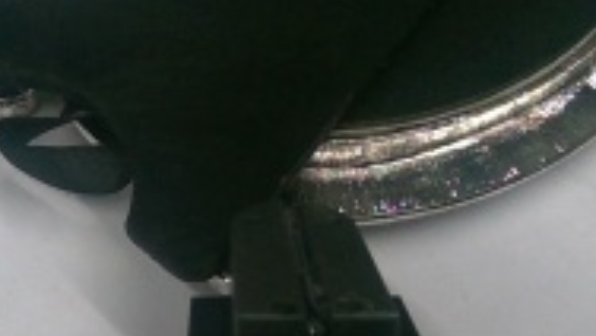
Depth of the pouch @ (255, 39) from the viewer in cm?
12.8
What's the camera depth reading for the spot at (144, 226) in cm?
10.1
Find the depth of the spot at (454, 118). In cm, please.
11.1
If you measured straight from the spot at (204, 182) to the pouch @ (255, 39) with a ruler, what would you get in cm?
3.5
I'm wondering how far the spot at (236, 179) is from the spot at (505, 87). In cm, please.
4.6
